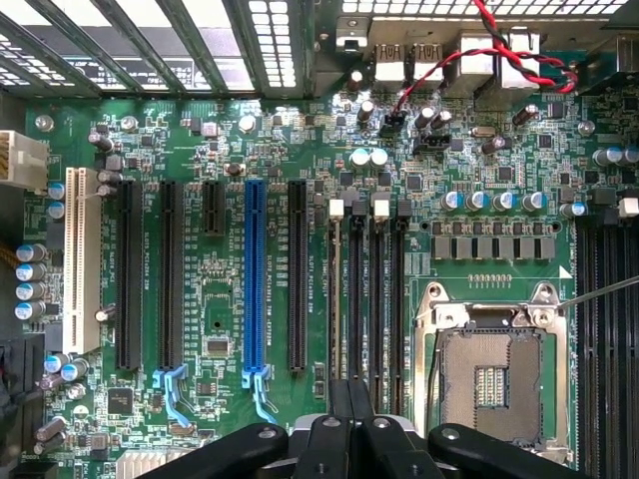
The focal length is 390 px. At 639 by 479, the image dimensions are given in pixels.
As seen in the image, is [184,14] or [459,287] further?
[459,287]

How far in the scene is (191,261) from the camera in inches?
7.67

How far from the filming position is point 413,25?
0.542 ft

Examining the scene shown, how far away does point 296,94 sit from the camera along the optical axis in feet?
0.63

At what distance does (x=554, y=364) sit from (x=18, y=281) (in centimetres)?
27.0

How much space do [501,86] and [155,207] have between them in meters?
0.17

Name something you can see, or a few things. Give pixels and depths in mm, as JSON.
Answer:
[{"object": "open processor socket", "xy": [491, 374], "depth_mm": 194}]

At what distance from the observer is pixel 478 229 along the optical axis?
0.20 m

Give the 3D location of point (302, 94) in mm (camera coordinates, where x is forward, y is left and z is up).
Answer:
(192, 8, 73)

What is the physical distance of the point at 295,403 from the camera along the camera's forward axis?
0.19 metres

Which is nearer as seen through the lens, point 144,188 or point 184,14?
point 184,14

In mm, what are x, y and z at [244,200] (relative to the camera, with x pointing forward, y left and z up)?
(196, 37, 22)

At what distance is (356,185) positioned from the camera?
0.20 m

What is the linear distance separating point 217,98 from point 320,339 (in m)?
0.13

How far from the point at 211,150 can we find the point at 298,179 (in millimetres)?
46

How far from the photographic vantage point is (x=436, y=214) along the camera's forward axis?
0.646ft

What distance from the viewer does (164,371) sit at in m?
0.18
